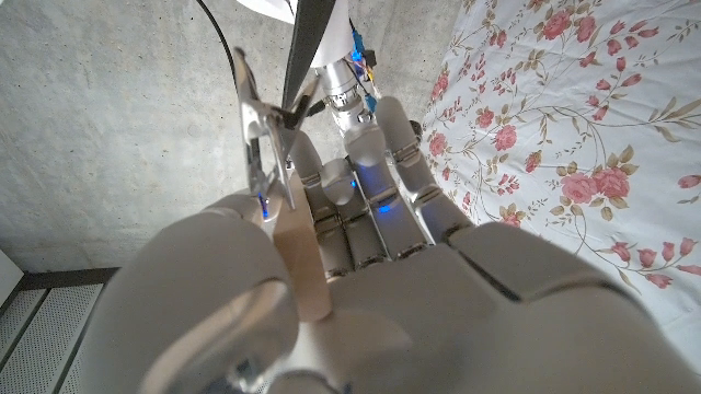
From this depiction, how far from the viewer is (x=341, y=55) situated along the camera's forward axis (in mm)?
338

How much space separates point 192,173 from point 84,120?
33.6 centimetres

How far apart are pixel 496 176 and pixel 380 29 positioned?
61.2 centimetres

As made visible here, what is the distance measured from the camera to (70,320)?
1.05m

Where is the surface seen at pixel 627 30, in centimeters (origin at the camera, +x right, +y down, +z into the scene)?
(49.3, -27.8, 42.7)

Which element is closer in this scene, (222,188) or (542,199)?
(542,199)

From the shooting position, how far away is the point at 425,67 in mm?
990

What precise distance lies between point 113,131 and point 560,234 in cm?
133.4

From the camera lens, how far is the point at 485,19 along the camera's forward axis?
0.71m

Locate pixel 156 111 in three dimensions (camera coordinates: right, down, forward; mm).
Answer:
(-655, -293, 843)

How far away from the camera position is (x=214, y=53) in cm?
78.4

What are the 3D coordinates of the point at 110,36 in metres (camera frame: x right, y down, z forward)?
(-0.674, -0.438, 0.698)

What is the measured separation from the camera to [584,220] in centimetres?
47.4

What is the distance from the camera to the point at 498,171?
0.66 metres

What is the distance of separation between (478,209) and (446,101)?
0.38 metres

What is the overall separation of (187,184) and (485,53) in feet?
3.88

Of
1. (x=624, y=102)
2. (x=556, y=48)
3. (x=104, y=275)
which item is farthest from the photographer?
(x=104, y=275)

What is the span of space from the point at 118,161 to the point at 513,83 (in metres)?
1.32

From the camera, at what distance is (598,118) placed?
0.46 metres

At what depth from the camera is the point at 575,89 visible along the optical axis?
49.6cm

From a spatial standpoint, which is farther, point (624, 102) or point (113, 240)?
point (113, 240)

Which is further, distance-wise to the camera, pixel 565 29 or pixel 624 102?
pixel 565 29

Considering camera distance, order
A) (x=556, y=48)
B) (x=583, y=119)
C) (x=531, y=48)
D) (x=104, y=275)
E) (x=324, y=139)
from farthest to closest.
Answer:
(x=104, y=275), (x=324, y=139), (x=531, y=48), (x=556, y=48), (x=583, y=119)
